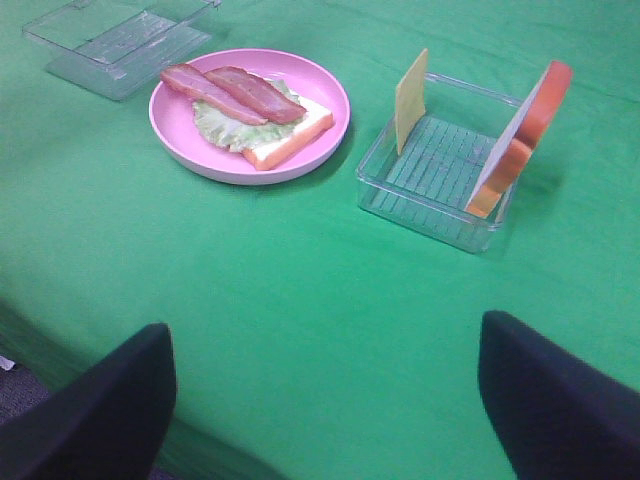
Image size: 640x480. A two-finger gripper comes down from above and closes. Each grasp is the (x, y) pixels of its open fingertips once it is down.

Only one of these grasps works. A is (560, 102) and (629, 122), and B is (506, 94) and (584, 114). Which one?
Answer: B

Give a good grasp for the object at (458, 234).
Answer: [[512, 90], [578, 102]]

